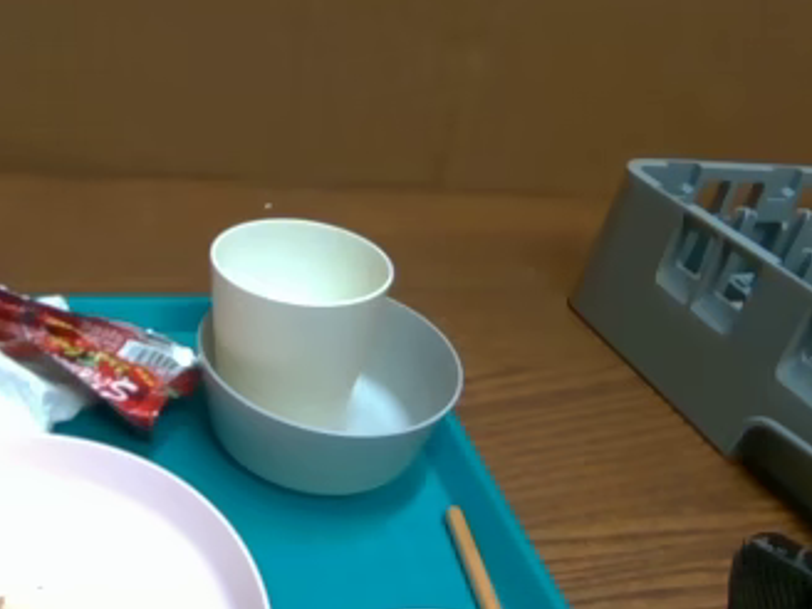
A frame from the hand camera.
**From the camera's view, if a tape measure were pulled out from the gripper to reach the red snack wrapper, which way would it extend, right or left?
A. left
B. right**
A

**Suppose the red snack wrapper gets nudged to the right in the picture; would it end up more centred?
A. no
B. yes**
B

